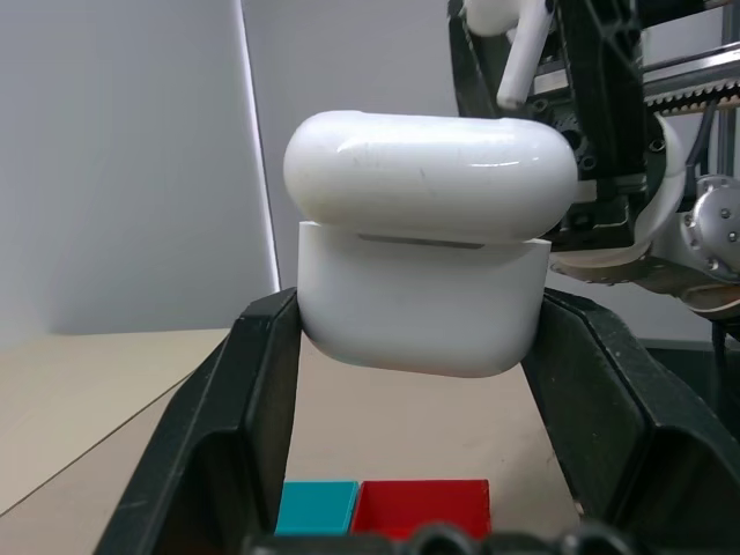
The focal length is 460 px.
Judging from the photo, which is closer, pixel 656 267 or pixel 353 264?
pixel 353 264

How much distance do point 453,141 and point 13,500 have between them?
1.416 feet

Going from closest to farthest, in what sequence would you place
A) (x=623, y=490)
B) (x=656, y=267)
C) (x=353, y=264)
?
(x=623, y=490)
(x=353, y=264)
(x=656, y=267)

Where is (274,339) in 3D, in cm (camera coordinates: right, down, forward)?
(-1.6, 1.0, 7.6)

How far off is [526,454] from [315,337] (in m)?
0.28

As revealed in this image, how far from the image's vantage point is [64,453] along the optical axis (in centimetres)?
39.8

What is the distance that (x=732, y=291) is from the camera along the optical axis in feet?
0.79

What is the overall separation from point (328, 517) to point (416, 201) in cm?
24.7

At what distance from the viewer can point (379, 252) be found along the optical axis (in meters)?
0.09

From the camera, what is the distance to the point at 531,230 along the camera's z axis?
75 mm

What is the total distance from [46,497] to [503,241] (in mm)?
409

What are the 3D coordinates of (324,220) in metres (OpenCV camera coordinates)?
(-0.008, -0.010, 0.079)

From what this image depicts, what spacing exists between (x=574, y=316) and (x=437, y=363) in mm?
27

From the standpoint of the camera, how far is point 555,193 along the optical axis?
0.234ft

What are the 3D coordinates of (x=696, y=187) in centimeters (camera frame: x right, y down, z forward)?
(16.6, -4.7, 22.8)

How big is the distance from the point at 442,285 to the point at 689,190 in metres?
0.21

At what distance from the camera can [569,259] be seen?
21.1 cm

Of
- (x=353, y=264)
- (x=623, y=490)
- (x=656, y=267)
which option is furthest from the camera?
(x=656, y=267)

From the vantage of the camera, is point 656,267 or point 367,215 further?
point 656,267

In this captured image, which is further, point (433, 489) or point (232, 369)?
point (433, 489)

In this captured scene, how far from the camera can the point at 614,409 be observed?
63 mm

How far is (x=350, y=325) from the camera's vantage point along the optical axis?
8.9 cm

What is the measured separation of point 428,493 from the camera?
25.8 centimetres
